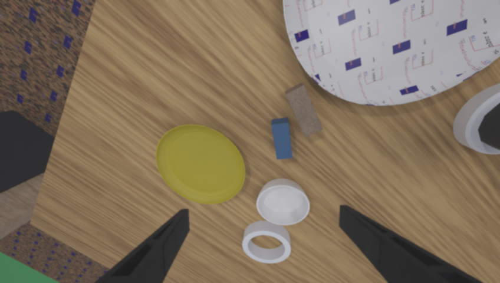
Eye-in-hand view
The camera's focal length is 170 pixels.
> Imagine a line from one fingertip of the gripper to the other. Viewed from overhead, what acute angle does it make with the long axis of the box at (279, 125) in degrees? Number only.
79
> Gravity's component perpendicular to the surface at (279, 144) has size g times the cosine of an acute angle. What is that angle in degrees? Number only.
0
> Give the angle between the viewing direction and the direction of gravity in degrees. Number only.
26
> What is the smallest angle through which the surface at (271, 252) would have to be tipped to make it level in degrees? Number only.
90
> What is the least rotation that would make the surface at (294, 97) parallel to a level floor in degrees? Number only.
0
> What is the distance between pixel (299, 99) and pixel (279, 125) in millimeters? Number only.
43
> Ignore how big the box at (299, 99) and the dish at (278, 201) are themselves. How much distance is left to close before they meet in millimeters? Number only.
89
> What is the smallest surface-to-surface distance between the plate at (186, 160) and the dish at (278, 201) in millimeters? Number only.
33
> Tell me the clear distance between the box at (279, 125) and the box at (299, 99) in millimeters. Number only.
12
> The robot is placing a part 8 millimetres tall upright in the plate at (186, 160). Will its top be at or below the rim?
yep
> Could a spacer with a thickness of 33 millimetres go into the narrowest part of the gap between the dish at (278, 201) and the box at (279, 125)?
yep
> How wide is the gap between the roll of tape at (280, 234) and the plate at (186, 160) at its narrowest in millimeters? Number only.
85
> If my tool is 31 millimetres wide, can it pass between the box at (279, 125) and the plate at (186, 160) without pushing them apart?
yep
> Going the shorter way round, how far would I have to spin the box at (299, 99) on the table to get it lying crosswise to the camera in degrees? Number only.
61
